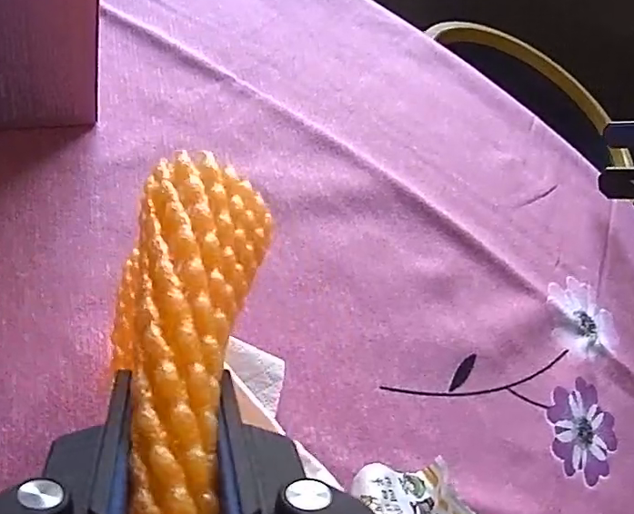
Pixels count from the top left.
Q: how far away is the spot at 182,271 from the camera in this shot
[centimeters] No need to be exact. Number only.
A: 12
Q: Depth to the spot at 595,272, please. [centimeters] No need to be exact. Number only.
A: 28
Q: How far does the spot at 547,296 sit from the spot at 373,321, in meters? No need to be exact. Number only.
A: 0.10
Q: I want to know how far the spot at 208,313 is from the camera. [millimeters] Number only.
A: 112
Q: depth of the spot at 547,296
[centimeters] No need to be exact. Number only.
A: 25
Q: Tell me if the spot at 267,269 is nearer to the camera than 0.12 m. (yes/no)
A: no
